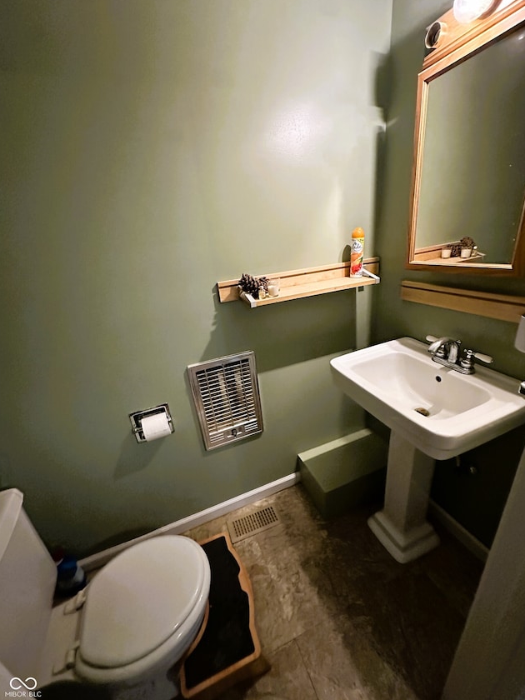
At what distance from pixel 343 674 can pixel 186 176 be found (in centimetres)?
182

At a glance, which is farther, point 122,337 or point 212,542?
point 212,542

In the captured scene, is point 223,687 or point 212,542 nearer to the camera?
point 223,687

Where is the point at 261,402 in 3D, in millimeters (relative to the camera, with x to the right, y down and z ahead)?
(-5, 268, 1389)

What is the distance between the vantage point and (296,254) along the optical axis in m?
1.21

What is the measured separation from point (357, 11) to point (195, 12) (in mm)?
622

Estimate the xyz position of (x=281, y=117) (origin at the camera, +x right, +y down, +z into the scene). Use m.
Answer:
(0.07, -0.87, 1.03)

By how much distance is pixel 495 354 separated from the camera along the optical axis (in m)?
0.97

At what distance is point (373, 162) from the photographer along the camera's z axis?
3.99 ft

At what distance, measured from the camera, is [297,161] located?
3.58 ft

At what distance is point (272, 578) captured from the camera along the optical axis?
1.23 metres

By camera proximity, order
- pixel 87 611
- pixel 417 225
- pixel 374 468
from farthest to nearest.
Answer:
pixel 374 468
pixel 417 225
pixel 87 611

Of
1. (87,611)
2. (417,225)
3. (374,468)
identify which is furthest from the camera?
(374,468)

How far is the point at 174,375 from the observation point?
119cm

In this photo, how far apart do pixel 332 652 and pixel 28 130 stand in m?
1.97

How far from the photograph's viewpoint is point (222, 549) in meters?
1.28

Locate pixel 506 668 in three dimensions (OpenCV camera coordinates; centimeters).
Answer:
(54, 71, 61)

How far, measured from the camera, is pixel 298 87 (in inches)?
40.2

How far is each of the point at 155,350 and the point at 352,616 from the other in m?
1.31

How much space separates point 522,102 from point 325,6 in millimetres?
765

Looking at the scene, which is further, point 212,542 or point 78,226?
point 212,542

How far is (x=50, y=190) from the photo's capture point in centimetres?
85

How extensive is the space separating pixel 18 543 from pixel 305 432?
4.08ft
